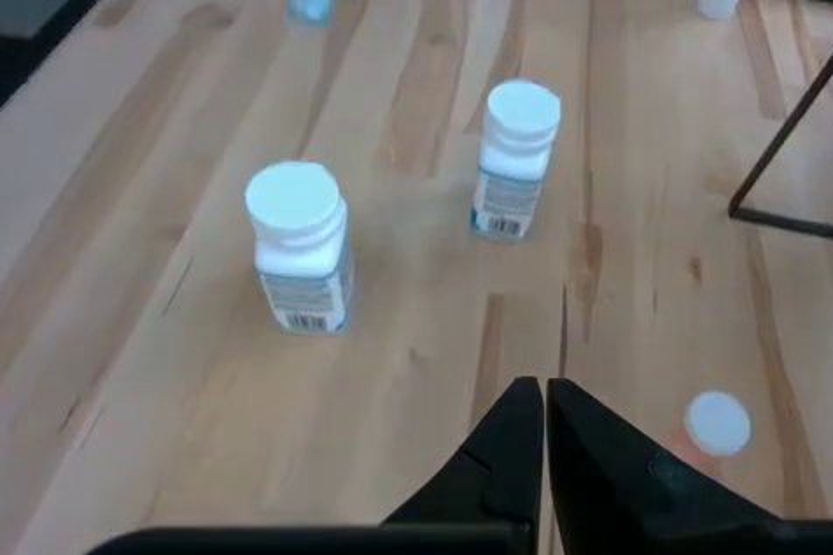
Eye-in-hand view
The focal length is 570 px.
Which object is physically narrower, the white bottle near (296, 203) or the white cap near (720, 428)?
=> white cap
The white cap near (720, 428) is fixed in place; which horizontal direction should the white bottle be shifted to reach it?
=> right
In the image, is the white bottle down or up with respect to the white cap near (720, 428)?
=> up
